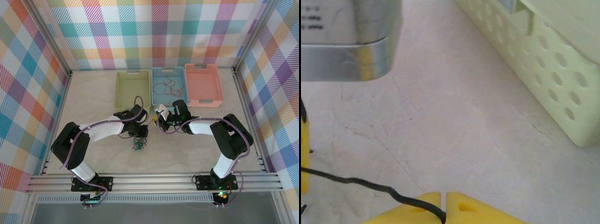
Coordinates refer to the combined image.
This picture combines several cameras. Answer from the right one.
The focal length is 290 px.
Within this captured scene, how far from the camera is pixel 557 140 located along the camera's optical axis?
180 millimetres

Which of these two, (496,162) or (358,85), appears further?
(358,85)

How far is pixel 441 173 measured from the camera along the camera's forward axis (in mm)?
177

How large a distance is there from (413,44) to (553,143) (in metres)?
0.135

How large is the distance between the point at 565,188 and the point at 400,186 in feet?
0.309

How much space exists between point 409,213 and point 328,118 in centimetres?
15.5

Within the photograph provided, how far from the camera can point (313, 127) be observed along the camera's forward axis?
0.675ft

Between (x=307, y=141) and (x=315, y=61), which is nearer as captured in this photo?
(x=315, y=61)

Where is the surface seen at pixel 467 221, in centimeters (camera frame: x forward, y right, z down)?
(7.4, 0.4, 2.7)

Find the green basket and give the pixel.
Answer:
(590,33)

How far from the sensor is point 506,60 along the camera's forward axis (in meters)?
0.211

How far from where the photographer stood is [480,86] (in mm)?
209

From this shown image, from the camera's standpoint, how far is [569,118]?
6.40 inches

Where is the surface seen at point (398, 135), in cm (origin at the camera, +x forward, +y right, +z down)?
(19.4, -3.5, 1.5)

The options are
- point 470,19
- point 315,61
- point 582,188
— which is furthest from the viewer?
point 470,19

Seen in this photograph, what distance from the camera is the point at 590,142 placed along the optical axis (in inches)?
6.68

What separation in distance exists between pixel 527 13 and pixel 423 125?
96 mm

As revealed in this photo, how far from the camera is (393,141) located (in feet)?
0.631
